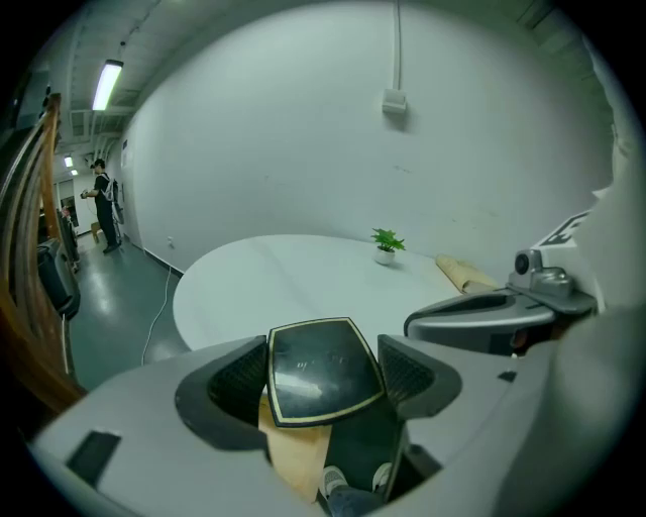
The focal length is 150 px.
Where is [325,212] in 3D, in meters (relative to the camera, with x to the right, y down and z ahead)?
(0.012, -0.210, 0.657)

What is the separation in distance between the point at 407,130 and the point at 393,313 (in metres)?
0.66

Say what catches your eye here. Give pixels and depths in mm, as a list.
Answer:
- compact (323, 372): 81 mm

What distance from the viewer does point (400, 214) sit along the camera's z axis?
1.878 feet

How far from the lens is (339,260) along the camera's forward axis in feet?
1.44

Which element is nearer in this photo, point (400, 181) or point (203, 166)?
point (400, 181)

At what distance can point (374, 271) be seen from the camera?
0.40m

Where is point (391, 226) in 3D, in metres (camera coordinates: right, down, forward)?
(0.287, -0.140, 0.601)

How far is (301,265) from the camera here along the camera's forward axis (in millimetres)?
388

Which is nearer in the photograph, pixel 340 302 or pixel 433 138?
pixel 340 302

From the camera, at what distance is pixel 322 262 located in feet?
1.37

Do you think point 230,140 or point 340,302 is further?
point 230,140

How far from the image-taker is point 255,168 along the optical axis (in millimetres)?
667

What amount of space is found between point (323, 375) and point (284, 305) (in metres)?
0.18

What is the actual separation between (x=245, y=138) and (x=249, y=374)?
95.7 cm

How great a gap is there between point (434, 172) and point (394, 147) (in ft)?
0.61

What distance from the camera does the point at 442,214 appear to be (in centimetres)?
51.9

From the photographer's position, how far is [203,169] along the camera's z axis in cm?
75.6
